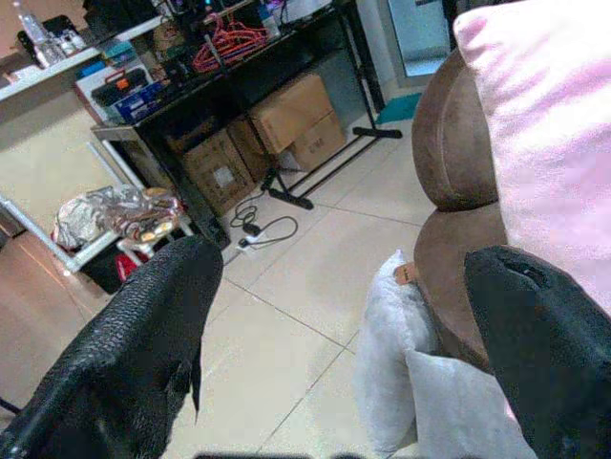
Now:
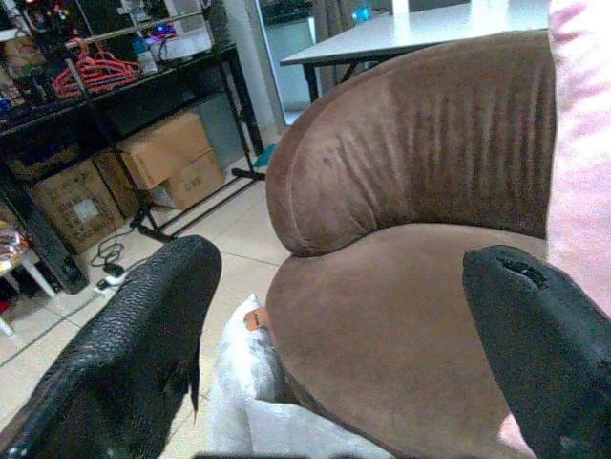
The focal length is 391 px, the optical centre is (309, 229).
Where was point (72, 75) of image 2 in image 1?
[209, 49]
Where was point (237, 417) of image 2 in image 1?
[393, 368]
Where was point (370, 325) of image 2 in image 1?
hidden
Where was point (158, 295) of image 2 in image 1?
on the gripper
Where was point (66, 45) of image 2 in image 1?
[204, 22]
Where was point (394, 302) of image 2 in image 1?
hidden
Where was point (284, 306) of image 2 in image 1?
[437, 261]
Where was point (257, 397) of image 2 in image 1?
[416, 349]
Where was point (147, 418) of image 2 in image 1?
on the gripper
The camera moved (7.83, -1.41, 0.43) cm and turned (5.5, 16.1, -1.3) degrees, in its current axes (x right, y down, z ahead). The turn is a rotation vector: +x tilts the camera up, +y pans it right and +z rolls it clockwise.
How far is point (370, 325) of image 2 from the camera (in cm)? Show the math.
Same point in image 1: hidden, so can't triangulate
Estimated depth ≈ 66.9 cm
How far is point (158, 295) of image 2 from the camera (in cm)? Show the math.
Same point in image 1: it moves with the camera, so can't triangulate
Estimated depth ≈ 7.0 cm
